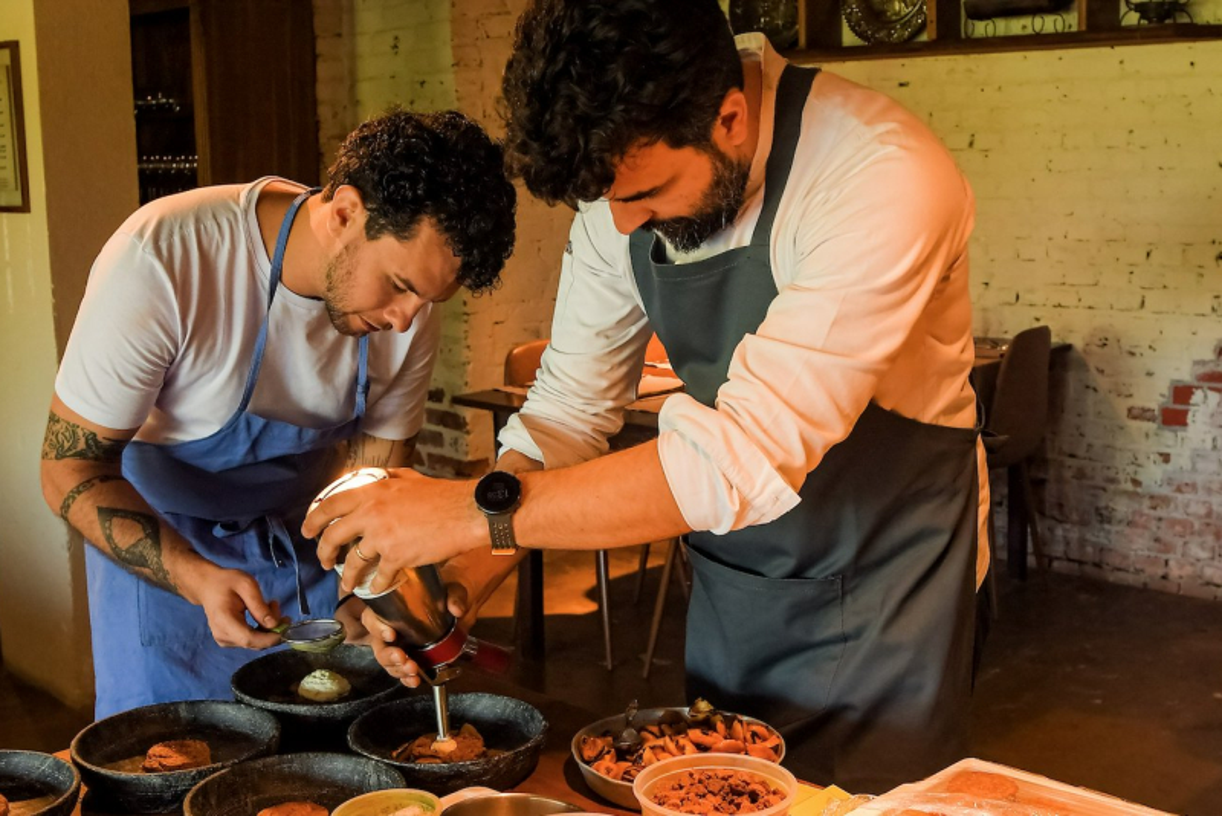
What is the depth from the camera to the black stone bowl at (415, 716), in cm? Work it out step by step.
Edges: (347, 745), (546, 735)
Physical size parallel to the image plane ≈ 25.0 cm
Size in the image = √((546 − 347)² + (745 − 735)²) = 199 px
Focal length ≈ 1330 px
Depth = focal length × physical size ÷ size in the image = 1330 × 25.0 ÷ 199 = 167.1 cm
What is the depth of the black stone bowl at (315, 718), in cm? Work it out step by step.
Edges: (232, 690), (407, 690)
Physical size parallel to the image plane ≈ 23.8 cm
Size in the image = 407 − 232 = 175 px
Depth = focal length × physical size ÷ size in the image = 1330 × 23.8 ÷ 175 = 180.9 cm
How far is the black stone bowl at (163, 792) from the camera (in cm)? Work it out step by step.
Edges: (81, 781), (279, 724)
Physical size parallel to the image plane ≈ 25.4 cm
Size in the image = √((279 − 81)² + (781 − 724)²) = 206 px
Depth = focal length × physical size ÷ size in the image = 1330 × 25.4 ÷ 206 = 164.0 cm
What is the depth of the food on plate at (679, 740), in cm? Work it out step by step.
Edges: (582, 762), (780, 735)
Physical size parallel to the image plane ≈ 23.4 cm
Size in the image = √((780 − 582)² + (762 − 735)²) = 200 px
Depth = focal length × physical size ÷ size in the image = 1330 × 23.4 ÷ 200 = 155.6 cm
